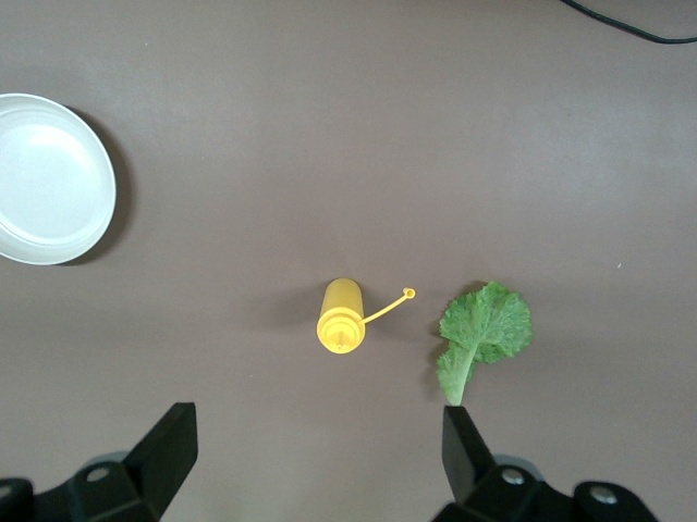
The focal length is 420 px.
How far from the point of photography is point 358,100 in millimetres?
504

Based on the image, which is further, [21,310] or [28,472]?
[28,472]

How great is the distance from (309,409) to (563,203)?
1.420 ft

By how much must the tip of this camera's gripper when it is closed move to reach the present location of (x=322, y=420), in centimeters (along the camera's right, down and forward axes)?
(-2.9, 16.1, 42.4)

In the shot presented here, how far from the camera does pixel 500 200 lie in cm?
53.0

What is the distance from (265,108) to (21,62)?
0.947 feet

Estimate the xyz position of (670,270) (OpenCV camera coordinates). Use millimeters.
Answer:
(421, 10, 550)

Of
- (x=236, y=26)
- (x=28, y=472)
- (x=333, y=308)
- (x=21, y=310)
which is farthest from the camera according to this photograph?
(x=28, y=472)

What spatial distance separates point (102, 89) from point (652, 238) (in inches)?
28.01

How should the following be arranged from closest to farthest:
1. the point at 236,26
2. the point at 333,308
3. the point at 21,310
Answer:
1. the point at 333,308
2. the point at 236,26
3. the point at 21,310

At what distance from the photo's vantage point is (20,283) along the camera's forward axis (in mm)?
543

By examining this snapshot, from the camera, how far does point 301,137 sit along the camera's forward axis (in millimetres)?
512

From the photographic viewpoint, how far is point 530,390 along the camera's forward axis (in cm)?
58.3

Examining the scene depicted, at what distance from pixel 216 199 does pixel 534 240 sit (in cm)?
40.8

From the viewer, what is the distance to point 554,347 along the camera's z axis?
571 mm

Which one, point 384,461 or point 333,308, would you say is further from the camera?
point 384,461

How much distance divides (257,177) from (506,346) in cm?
38.6

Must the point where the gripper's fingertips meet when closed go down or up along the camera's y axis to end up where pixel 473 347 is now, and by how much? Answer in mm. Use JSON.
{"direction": "down", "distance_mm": 50}

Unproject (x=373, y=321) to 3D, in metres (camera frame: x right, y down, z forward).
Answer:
(0.029, 0.078, 0.560)

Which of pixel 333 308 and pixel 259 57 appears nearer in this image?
pixel 333 308

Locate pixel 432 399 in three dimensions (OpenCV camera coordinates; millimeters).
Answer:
(113, 190, 584)

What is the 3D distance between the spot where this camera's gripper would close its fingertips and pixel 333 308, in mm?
258

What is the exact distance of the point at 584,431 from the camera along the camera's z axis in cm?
59.6

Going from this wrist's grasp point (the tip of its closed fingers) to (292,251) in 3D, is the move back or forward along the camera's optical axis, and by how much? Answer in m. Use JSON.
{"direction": "forward", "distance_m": 0.376}

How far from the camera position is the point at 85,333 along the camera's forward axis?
55.8cm

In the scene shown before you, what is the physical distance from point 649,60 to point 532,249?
0.260 metres

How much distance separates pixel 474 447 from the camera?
0.387 feet
